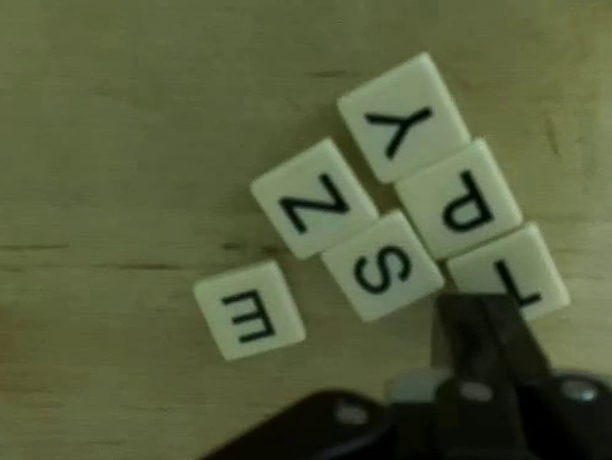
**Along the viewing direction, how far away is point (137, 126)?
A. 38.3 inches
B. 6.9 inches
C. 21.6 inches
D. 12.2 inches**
B

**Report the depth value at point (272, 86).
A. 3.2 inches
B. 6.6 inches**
B

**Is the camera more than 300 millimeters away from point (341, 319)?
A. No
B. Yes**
A

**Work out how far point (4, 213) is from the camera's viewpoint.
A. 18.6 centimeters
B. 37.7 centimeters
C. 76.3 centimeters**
A

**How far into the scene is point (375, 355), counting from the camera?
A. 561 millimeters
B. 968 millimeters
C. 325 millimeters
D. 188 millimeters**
D

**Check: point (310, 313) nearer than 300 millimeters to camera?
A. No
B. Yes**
B

